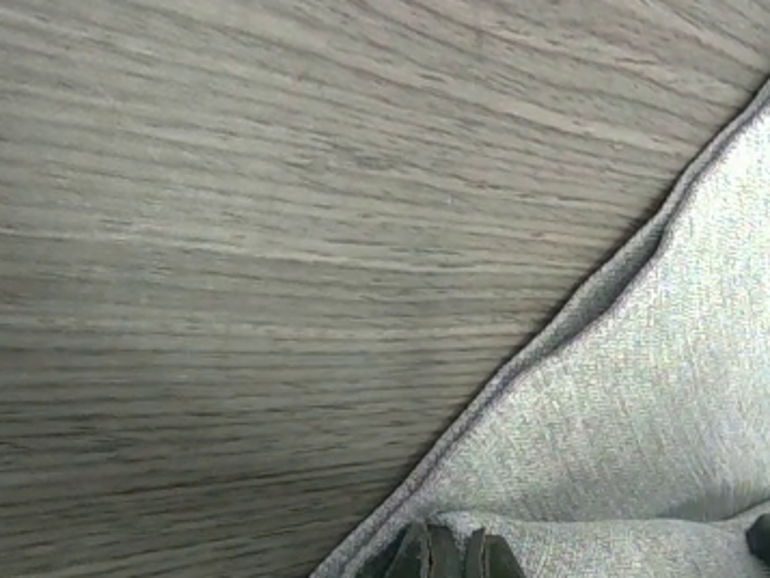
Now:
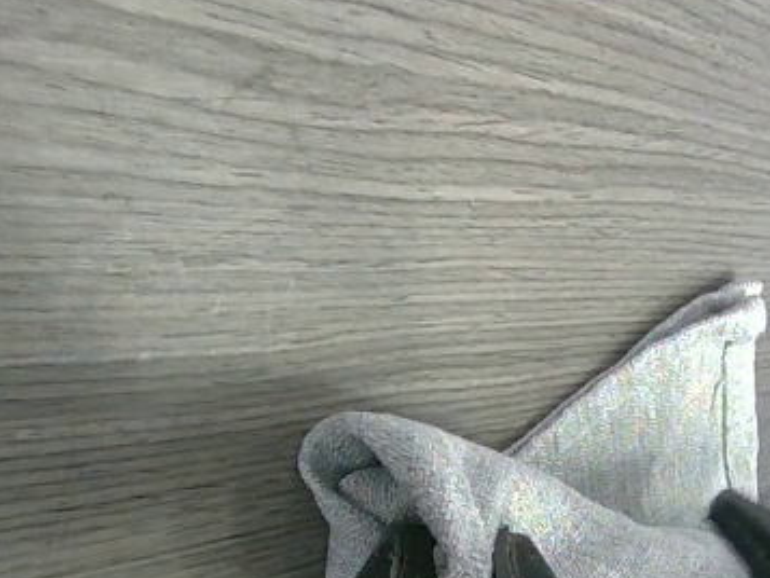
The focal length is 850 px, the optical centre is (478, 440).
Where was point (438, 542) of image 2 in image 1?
moved
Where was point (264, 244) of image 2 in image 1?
[434, 154]
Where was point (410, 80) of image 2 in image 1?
[588, 3]
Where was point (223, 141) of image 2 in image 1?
[417, 35]
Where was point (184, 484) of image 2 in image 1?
[320, 399]
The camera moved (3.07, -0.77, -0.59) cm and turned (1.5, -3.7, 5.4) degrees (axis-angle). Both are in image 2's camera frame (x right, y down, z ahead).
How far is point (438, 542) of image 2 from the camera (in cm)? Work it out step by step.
Match in image 1: it moved, so can't triangulate
Estimated depth: about 13.6 cm
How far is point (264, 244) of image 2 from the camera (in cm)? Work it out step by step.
Match in image 1: (434, 154)
Lens distortion: small
Corrected for the turn = (434, 154) rotated by (-1.5, 3.7, -5.4) degrees = (464, 182)
Disparity in x = 464 - 264 = 200 px
Pixels from centre = 464 - 478 = -14 px
Depth = (focal length * move right - pixels from centre * move ahead) / disparity = (850 * 3.07 - (-14) * (-0.59)) / 200 = (2609.5 - 8.26) / 200 = 2601.24 / 200 = 13.0 cm
